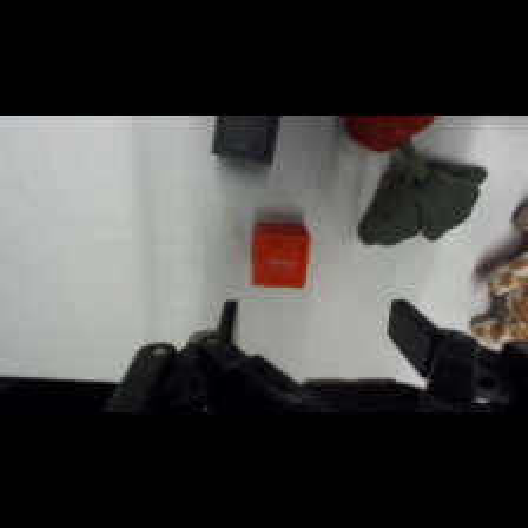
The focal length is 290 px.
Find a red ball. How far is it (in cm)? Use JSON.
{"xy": [387, 128], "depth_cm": 23.0}
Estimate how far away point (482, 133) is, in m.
0.283
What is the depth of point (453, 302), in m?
0.347
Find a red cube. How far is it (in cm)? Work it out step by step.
Position in the image: (281, 253)
Edge pixels: (253, 255), (307, 255)
Size in pixels = 307 − 253 = 54 px
Actual size ≈ 5.4 cm
Depth = focal length × actual size / size in pixels = 290 × 5.4 / 54 = 29.0 cm
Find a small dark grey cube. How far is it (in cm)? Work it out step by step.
Position in the image: (246, 137)
Edge pixels: (213, 141), (274, 141)
Size in pixels = 274 − 213 = 61 px
Actual size ≈ 5.3 cm
Depth = focal length × actual size / size in pixels = 290 × 5.3 / 61 = 25.2 cm
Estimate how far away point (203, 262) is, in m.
0.339
